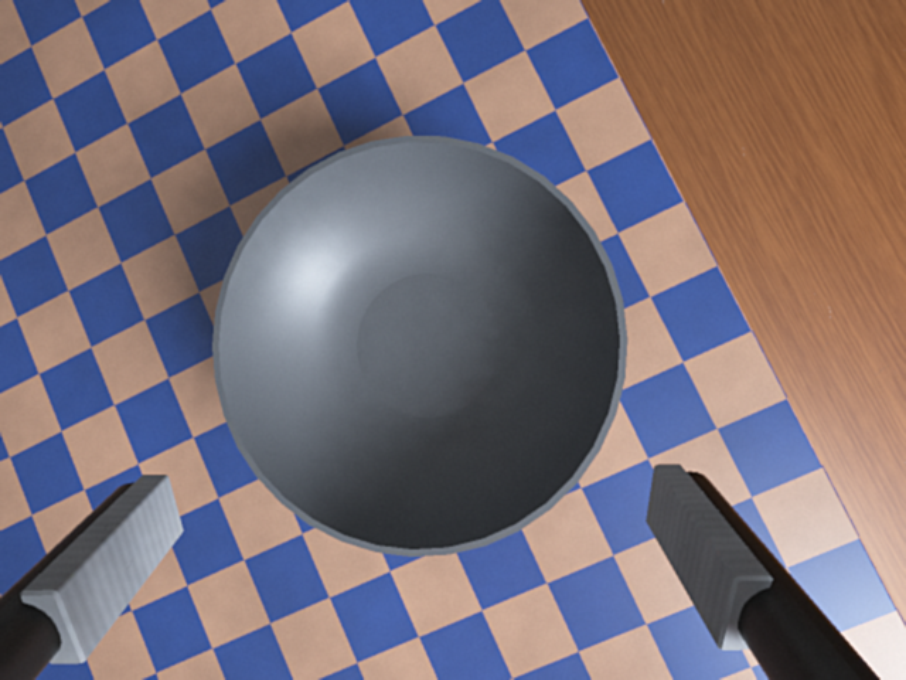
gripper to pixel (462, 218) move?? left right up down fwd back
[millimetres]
It needs 15 millimetres to the right, 51 millimetres up and 146 millimetres forward.
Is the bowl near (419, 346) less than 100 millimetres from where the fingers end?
No
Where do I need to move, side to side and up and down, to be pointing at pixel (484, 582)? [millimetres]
The offset is 26 millimetres to the right and 128 millimetres down.
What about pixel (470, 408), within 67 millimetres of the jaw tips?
No
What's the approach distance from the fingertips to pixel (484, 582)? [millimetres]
Approx. 94 millimetres.
